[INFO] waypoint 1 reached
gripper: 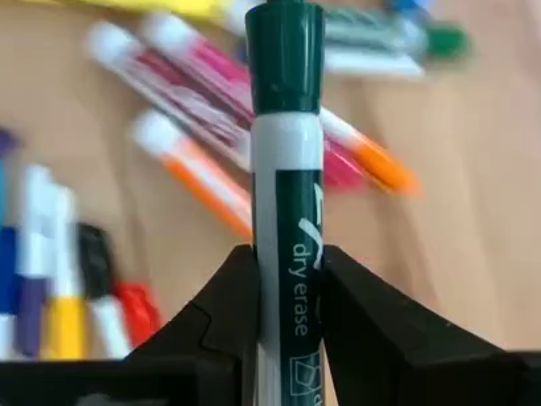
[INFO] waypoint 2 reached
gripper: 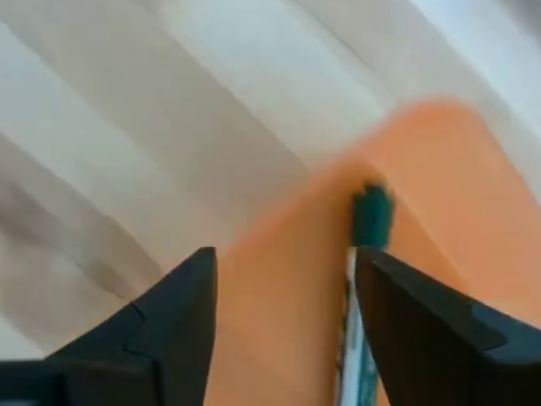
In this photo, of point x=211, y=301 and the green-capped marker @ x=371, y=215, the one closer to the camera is point x=211, y=301.
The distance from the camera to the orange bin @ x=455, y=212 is 20.1 cm.
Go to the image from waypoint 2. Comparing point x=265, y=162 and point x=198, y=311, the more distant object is point x=265, y=162.
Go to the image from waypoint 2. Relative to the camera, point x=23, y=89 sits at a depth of 17.0 cm.
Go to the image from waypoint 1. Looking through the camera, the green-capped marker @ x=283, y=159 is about 9.1 cm away.
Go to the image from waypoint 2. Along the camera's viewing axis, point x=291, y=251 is 18.9 cm out.
